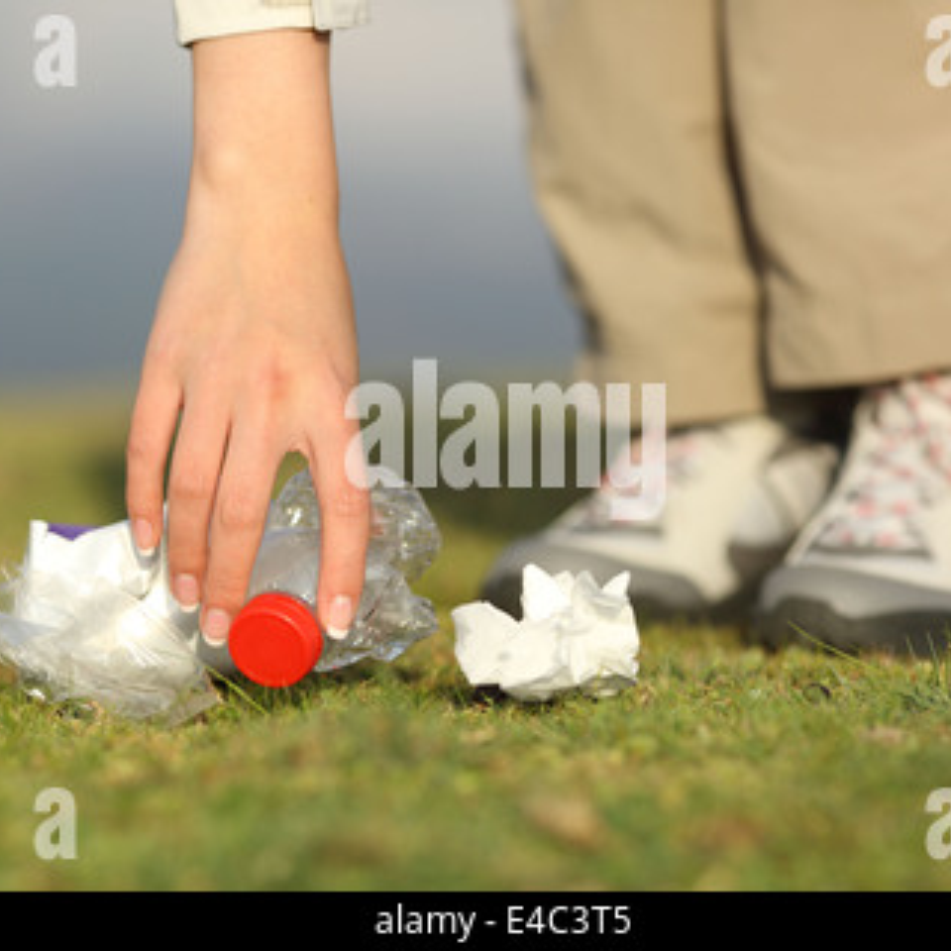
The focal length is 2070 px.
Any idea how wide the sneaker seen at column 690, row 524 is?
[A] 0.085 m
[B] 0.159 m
[A] 0.085 m
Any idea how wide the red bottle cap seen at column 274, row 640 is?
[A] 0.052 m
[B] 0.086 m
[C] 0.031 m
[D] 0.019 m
[C] 0.031 m
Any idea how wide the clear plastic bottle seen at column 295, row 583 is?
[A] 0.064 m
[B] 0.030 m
[A] 0.064 m
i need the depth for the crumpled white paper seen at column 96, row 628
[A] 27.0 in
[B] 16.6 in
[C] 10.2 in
[A] 27.0 in
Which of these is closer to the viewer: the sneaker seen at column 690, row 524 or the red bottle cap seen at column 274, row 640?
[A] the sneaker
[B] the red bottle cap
[B] the red bottle cap
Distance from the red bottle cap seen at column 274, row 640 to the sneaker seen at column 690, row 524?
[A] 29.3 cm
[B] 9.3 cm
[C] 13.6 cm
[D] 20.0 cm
[A] 29.3 cm
